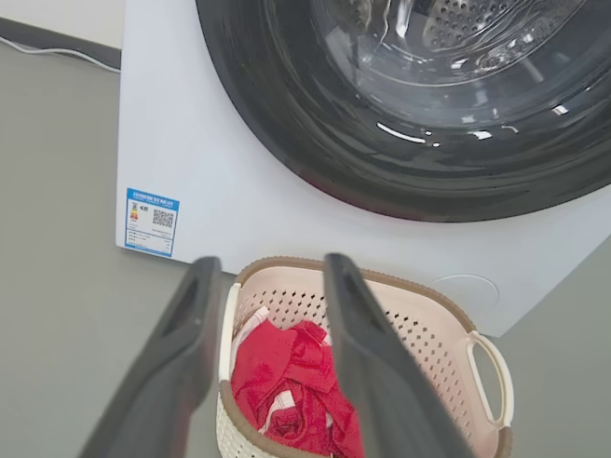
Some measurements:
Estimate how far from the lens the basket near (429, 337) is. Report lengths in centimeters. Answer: 62.4 cm
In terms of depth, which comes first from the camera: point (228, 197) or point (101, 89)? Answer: point (228, 197)
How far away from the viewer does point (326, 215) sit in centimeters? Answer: 60.2 cm
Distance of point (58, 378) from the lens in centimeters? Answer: 52.3 cm
